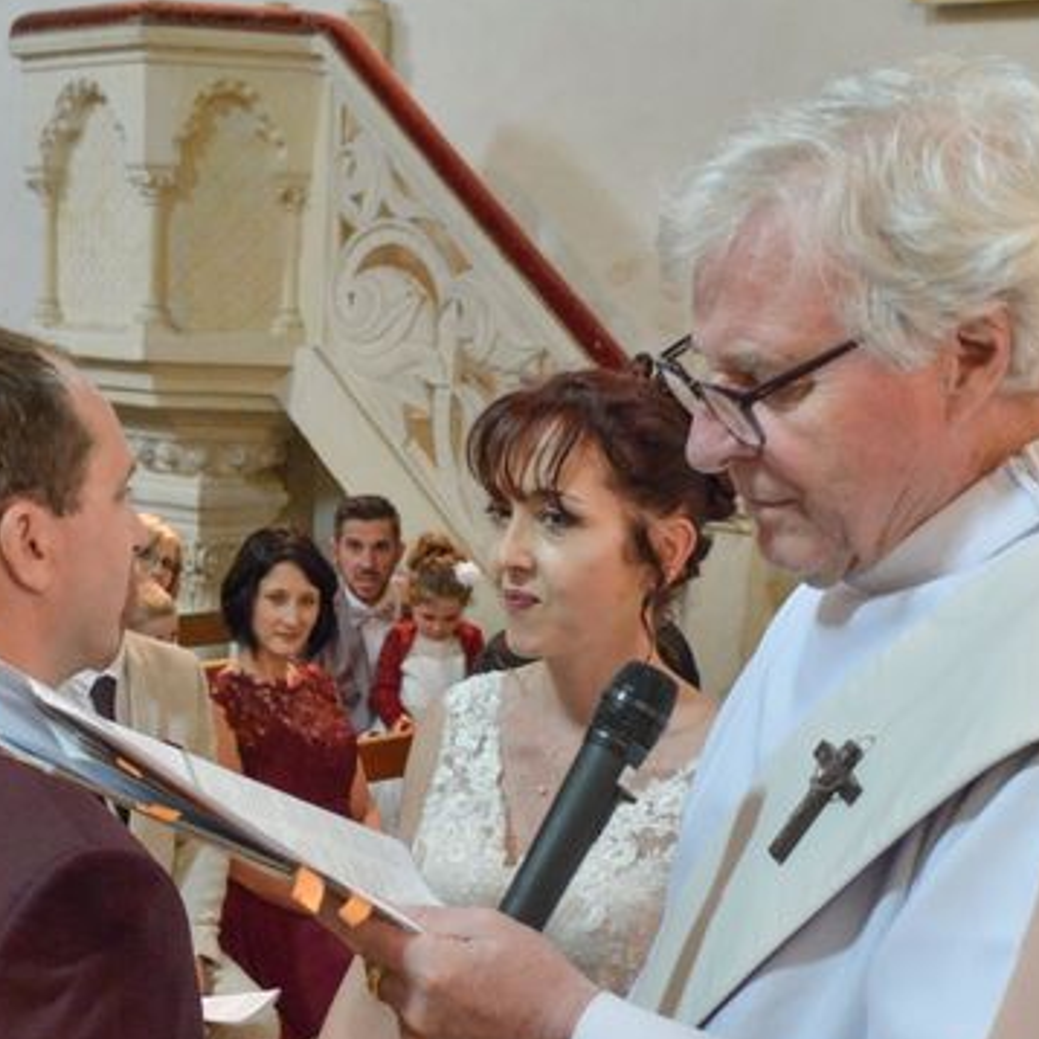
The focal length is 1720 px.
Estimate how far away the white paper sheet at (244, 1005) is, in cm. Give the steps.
Edge pixels: (201, 1009), (278, 999)
Physical size ≈ 11.9 cm
Apparent size = √((278 - 201)² + (1009 - 999)²) = 78 px
Distance = focal length · physical size / apparent size = 1720 · 11.9 / 78 = 262.4 cm
